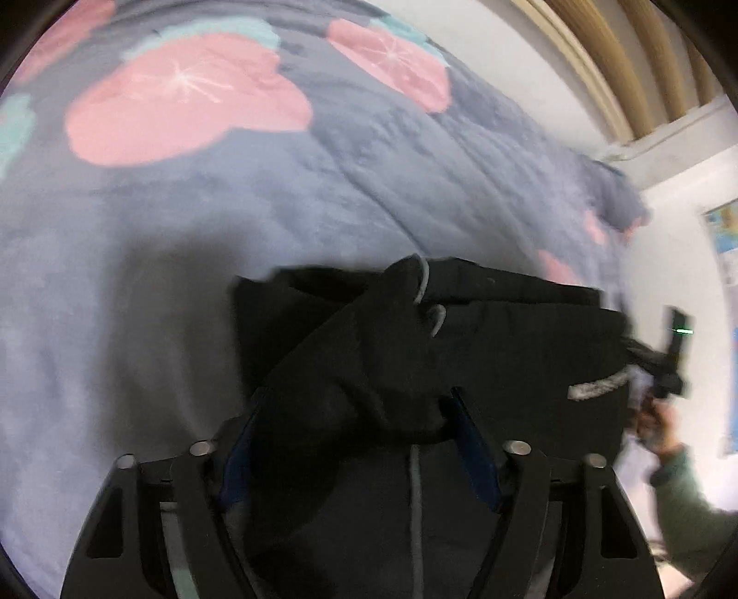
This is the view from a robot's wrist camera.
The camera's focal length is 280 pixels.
Along the viewing direction, how far away is the spot at (382, 363)? Answer in a sentence. The spot at (382, 363) appears at a camera distance of 0.105 metres.
Which is at a greater distance from the camera, the spot at (246, 227) or the spot at (436, 237)? Answer in a sentence. Seen from the camera, of the spot at (246, 227) and the spot at (436, 237) the further one is the spot at (436, 237).
What's the camera depth reading for the spot at (155, 345)? Answer in a sentence. Measured from the camera, the spot at (155, 345) is 0.107 metres away.
need distance the spot at (436, 237) to the spot at (511, 354)
Answer in a sentence. In the real scene, the spot at (436, 237) and the spot at (511, 354) are separated by 0.109 metres, point to point.
